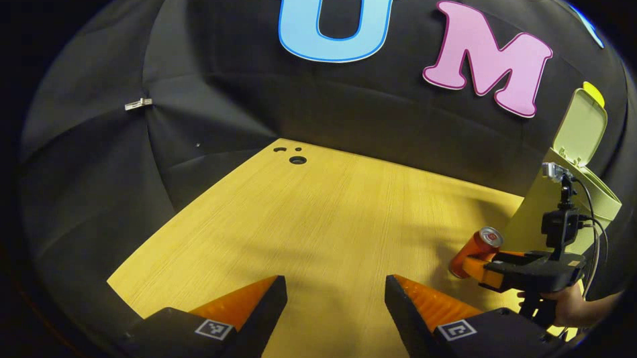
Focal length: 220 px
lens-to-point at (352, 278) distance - 332 mm.
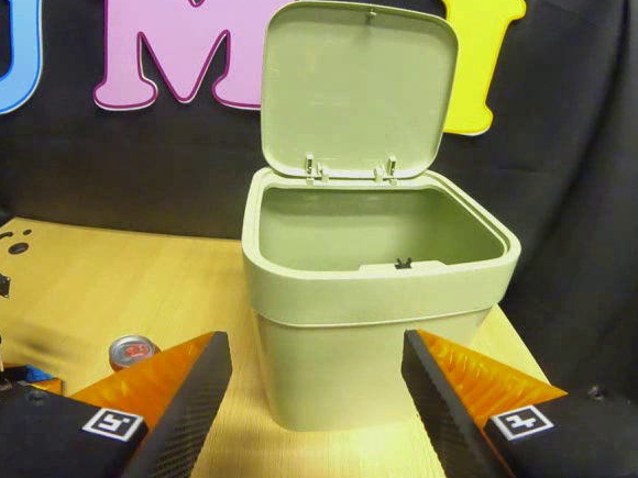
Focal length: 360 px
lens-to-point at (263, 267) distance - 206 mm.
